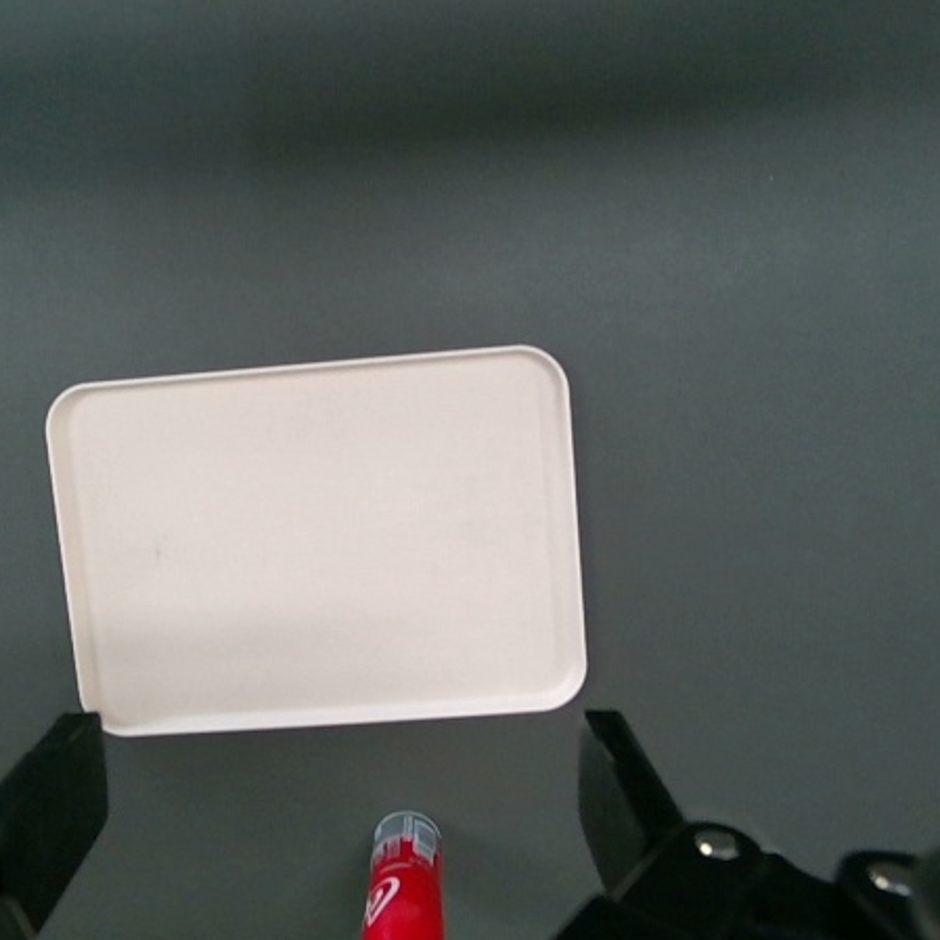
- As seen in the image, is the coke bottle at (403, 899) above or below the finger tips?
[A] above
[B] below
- [B]
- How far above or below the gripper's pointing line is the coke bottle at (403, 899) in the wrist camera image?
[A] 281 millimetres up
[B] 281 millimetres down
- [B]
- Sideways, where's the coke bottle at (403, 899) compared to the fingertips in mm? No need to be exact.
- 20 millimetres right.
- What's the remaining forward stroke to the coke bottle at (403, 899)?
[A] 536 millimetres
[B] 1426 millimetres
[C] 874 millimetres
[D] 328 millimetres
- [D]
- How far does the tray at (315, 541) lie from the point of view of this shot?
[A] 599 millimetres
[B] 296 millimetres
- [A]
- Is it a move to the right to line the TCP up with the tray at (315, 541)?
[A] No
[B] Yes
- [A]
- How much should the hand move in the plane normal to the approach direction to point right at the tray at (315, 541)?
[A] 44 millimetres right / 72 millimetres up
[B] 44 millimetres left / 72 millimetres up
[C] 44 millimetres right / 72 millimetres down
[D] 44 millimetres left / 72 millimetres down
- [D]
